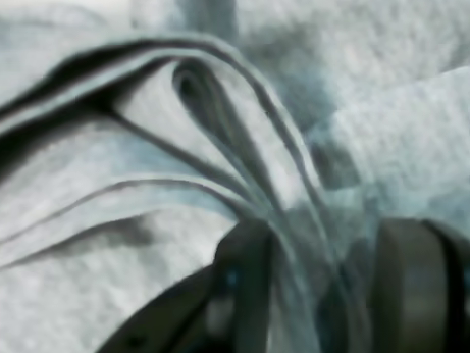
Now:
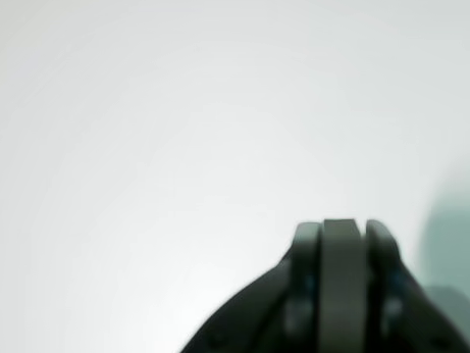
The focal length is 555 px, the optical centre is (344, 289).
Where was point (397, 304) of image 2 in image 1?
on the gripper
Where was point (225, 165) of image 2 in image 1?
out of view
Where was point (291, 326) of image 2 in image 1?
on the gripper
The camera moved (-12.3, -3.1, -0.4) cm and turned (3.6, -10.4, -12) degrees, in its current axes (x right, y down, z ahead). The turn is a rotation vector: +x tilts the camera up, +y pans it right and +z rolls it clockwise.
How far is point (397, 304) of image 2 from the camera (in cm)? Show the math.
Same point in image 1: it moves with the camera, so can't triangulate
Estimated depth ≈ 9.8 cm
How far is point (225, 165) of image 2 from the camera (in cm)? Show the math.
Same point in image 1: out of view, so can't triangulate
Estimated depth ≈ 18.6 cm
